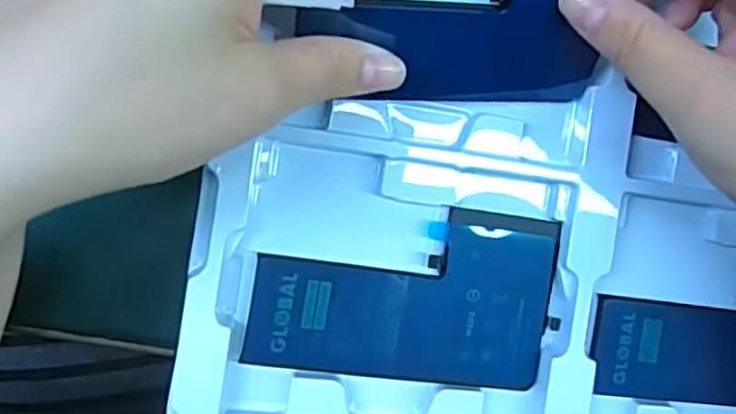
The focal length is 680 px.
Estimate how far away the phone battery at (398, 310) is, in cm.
24.8
